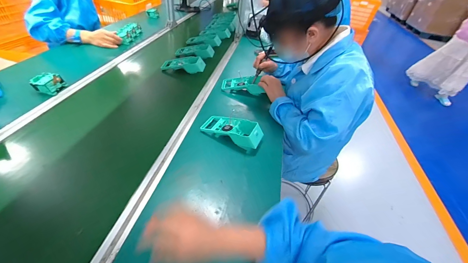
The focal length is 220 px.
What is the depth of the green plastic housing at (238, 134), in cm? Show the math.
Opposite edges: (208, 118), (260, 142)
Actual span ≈ 18.0 cm
Span in the image = √((260 − 208)² + (142 − 118)²) = 57 px
Depth = focal length × actual span ÷ span in the image = 220 × 18.0 ÷ 57 = 69.5 cm
